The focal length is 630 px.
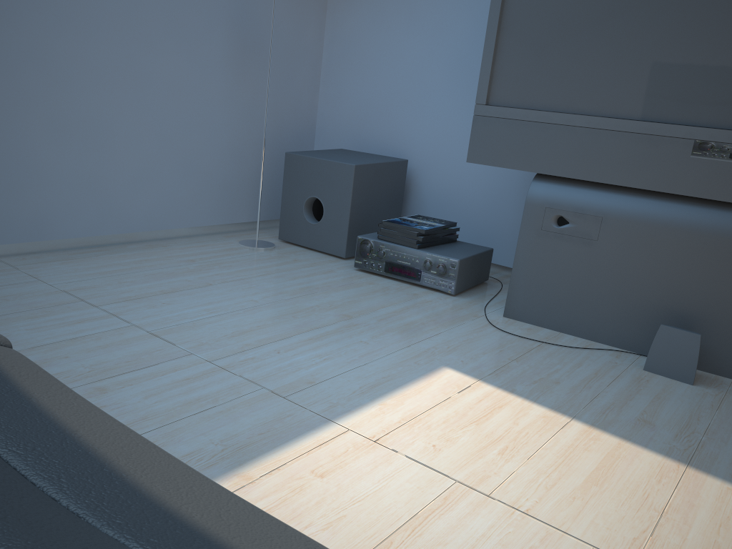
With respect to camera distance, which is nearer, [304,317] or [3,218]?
[304,317]

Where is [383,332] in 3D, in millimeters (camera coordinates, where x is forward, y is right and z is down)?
(1882, 52, 173)

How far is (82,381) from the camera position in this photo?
4.47 feet

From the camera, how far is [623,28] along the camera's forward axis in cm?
190

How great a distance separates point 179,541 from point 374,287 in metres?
2.00

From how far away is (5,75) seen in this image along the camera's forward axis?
2.07 meters

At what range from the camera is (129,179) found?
2515 mm

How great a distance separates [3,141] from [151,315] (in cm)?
88

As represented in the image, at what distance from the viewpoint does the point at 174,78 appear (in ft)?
8.43

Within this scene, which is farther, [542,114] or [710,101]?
[542,114]

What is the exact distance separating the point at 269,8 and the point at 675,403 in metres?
2.33

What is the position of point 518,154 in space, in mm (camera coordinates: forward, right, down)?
(2106, 507, -400)

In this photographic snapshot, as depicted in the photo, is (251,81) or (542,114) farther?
(251,81)

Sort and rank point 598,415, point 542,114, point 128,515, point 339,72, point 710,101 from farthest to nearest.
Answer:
1. point 339,72
2. point 542,114
3. point 710,101
4. point 598,415
5. point 128,515

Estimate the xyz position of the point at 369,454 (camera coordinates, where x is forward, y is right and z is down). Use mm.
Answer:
(1207, 6, 342)

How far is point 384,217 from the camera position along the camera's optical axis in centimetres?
288

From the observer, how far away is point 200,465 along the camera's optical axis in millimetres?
1108

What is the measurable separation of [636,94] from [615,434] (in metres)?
1.06

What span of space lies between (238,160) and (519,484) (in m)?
2.18

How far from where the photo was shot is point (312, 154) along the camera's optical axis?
284cm

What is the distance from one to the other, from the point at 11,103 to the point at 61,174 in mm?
289

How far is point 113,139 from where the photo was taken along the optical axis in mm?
2420

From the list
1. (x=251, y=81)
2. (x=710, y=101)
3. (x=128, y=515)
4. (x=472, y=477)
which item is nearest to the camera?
(x=128, y=515)
